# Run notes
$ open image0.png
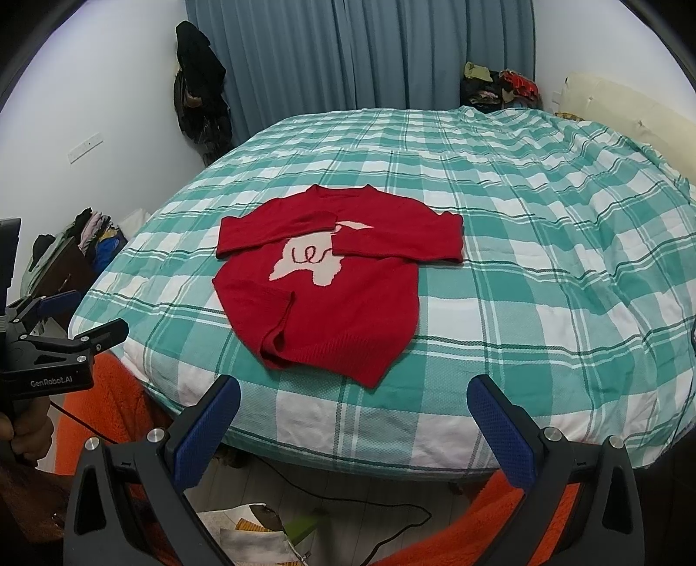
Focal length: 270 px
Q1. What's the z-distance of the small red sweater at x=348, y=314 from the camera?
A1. About 35 centimetres

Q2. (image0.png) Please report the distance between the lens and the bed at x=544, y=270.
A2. About 38 centimetres

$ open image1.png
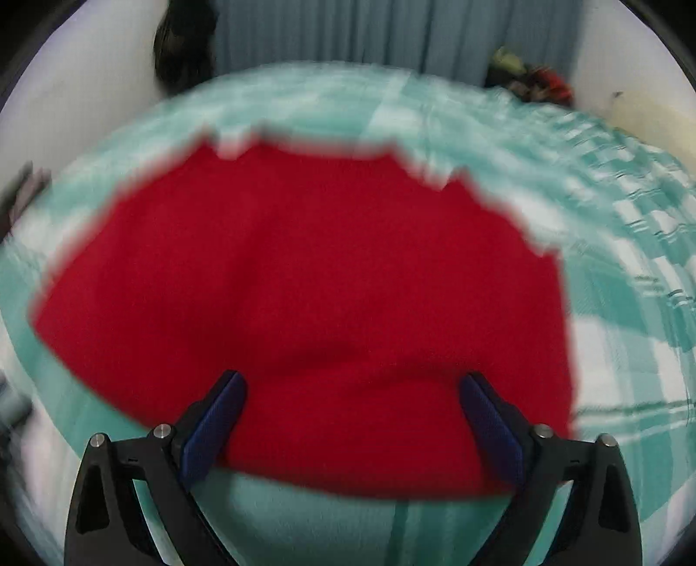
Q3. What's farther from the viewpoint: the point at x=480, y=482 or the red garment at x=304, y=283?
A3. The red garment at x=304, y=283

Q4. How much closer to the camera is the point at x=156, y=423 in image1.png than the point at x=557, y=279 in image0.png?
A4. 29 centimetres

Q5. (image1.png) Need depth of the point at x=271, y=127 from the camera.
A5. About 26 centimetres

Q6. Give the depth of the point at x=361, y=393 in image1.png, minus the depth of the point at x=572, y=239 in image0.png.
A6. -32 centimetres

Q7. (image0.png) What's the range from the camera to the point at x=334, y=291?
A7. About 38 centimetres

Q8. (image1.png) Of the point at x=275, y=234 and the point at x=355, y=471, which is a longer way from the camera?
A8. The point at x=275, y=234

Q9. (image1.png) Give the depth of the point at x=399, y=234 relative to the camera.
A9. About 15 centimetres

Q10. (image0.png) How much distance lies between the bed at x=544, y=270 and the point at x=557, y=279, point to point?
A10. About 3 centimetres

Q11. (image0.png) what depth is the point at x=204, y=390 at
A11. About 32 centimetres

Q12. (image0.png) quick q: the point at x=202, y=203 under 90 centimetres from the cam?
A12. Yes

